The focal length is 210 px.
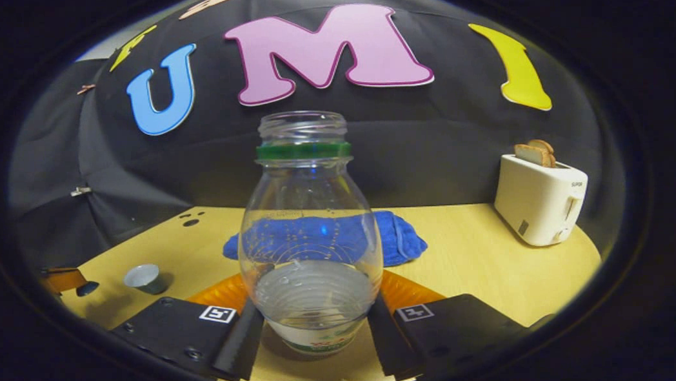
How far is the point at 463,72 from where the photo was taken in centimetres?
27.2

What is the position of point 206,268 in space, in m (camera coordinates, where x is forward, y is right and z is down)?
(0.281, -0.225, 0.156)

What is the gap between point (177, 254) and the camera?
1.036 ft

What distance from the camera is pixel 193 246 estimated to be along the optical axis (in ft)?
1.152

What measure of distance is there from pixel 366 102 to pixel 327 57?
120mm

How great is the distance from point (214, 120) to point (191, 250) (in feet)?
1.076

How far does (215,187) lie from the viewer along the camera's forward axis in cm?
47.9

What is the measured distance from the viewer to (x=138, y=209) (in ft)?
1.692

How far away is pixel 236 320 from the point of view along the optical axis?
0.066 meters

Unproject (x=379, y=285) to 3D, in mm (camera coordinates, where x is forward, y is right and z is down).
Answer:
(93, 23, 54)

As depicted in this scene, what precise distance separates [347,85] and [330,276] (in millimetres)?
350

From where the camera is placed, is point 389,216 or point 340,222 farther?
point 389,216

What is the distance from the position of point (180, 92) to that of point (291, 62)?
288 millimetres

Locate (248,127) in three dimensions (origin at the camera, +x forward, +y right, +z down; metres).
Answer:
(0.377, -0.181, -0.149)

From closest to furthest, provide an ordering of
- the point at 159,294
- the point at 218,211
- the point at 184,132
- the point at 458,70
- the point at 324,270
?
the point at 324,270
the point at 159,294
the point at 458,70
the point at 184,132
the point at 218,211

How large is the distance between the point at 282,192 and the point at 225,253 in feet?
1.084

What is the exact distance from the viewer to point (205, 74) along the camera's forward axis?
12.17 inches

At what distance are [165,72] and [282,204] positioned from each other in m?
0.579

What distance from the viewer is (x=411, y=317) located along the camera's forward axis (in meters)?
0.070

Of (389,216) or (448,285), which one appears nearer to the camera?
(448,285)

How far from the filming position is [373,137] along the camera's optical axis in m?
0.370

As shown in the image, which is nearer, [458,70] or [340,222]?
[340,222]

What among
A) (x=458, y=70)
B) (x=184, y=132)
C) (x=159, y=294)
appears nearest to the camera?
(x=159, y=294)
